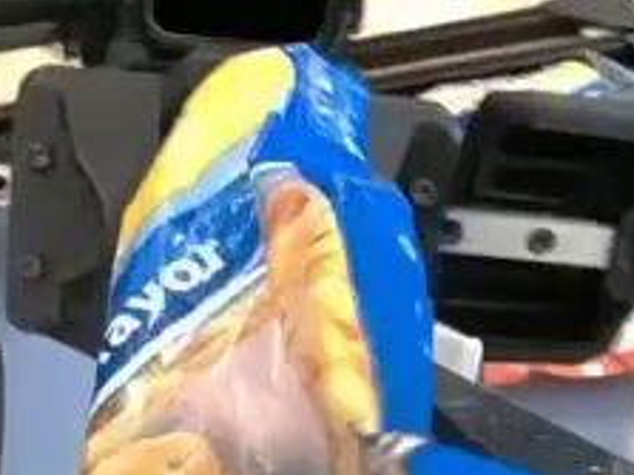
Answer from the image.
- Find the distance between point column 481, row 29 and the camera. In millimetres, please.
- 732 millimetres
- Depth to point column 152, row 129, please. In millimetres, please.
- 181 millimetres
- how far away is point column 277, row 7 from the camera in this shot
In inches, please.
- 8.3 inches
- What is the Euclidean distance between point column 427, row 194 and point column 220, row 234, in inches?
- 4.2 inches
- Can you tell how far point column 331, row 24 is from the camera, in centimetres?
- 21.6 centimetres
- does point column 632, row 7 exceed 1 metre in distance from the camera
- nope
